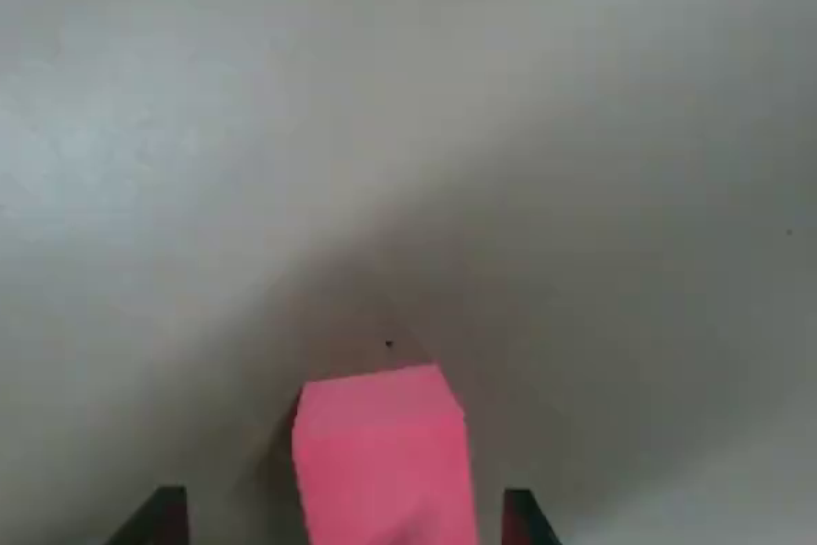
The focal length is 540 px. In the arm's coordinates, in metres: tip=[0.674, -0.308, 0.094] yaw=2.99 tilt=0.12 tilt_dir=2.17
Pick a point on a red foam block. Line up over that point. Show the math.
Red foam block: pixel (384, 470)
Spot straight below the gripper: (347, 449)
Gap right in the image ~ 0.012 m
Gap up in the image ~ -0.008 m
Image right, in the arm's axes = (cos(yaw), sin(yaw)) = (cos(2.99), sin(2.99)) = (-0.989, 0.151)
Image up, in the arm's axes = (-sin(yaw), cos(yaw)) = (-0.151, -0.989)
Move = gap right * image right + gap up * image up = 0.012 * (-0.989, 0.151) + (-0.008) * (-0.151, -0.989) = (-0.011, 0.010) m
Target = tip + move = (0.674, -0.308) + (-0.011, 0.010) = (0.663, -0.298) m
Distance to move = sqrt((-0.011)**2 + 0.010**2) = 0.015 m
Lined up already (within 0.02 m)? 0.015 < 0.02, so yes
